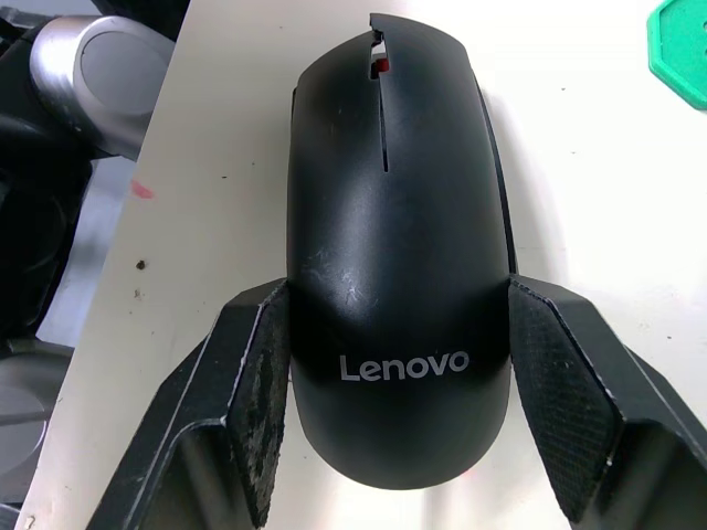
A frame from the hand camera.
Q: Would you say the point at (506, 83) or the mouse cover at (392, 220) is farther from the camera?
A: The point at (506, 83)
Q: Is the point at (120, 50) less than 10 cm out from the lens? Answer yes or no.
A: No
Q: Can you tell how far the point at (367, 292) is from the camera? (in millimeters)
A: Around 86 mm
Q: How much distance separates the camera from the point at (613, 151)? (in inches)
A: Around 5.3 in
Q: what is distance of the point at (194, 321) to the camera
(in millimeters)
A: Around 135 mm
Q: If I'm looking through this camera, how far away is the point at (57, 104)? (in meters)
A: Around 0.264 m
